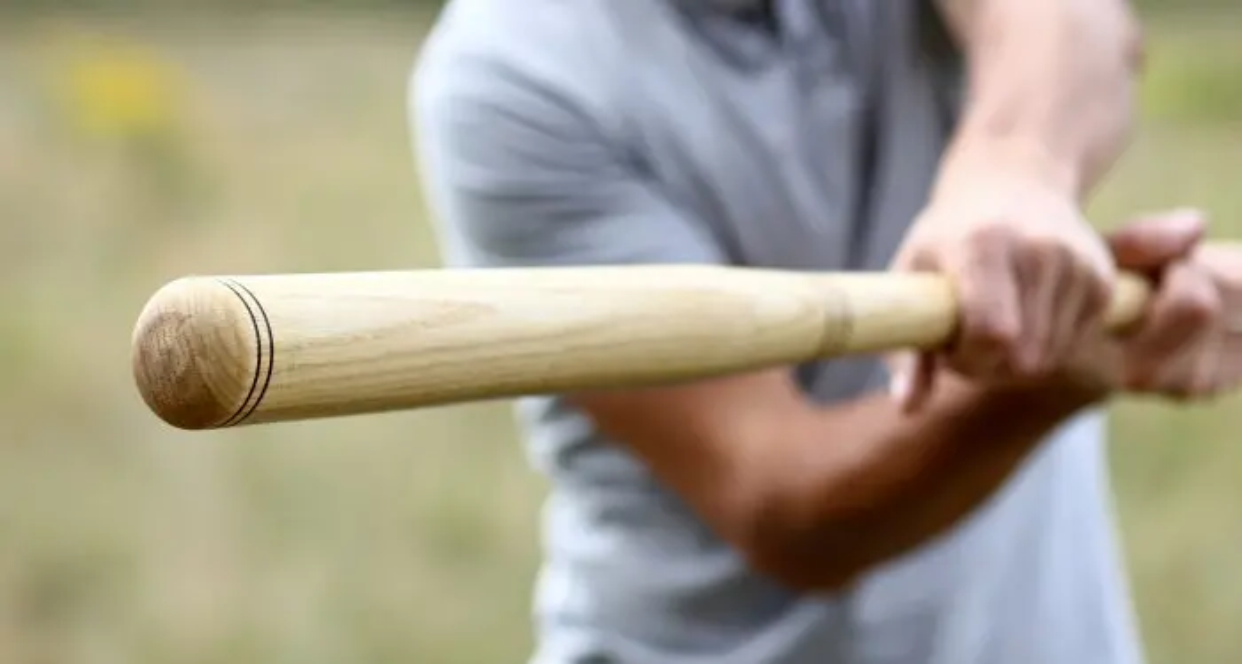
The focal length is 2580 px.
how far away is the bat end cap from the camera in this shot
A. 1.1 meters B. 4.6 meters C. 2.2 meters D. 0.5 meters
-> A. 1.1 meters
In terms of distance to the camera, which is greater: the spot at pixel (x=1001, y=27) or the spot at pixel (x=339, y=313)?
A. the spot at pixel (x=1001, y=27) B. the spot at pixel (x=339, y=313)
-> A. the spot at pixel (x=1001, y=27)
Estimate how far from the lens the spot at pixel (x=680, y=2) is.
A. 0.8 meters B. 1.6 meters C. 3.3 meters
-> B. 1.6 meters
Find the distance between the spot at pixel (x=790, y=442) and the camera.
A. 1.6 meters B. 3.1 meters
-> A. 1.6 meters
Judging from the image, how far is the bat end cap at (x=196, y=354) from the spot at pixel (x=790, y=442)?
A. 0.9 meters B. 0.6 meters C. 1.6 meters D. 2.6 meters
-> B. 0.6 meters
